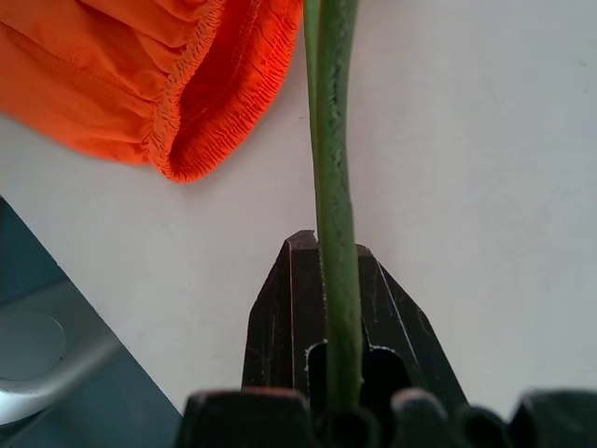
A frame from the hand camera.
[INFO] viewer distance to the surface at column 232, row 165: 192 mm
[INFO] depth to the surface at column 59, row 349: 305 mm
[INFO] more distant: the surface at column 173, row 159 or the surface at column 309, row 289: The surface at column 173, row 159
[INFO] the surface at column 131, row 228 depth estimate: 188 mm
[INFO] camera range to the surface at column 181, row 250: 190 mm
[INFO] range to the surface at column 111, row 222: 187 mm
